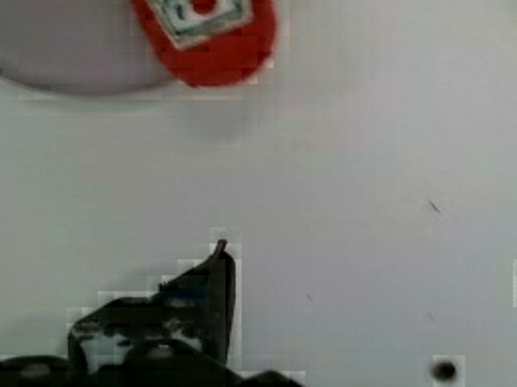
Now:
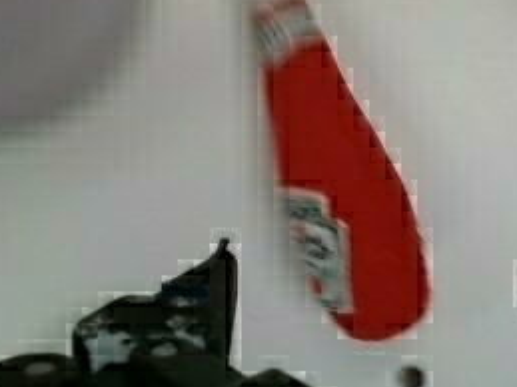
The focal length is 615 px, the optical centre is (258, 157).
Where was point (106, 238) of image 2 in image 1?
out of view
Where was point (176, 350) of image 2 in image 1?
on the gripper
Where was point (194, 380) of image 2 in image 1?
on the gripper
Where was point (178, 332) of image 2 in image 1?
on the gripper
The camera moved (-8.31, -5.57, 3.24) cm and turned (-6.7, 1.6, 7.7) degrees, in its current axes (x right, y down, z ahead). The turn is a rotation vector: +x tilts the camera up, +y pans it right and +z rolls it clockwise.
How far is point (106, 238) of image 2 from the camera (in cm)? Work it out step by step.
In image 1: out of view, so can't triangulate
Depth by eye: about 30.7 cm
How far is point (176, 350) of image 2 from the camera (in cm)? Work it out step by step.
In image 1: it moves with the camera, so can't triangulate
Depth by eye: about 9.9 cm
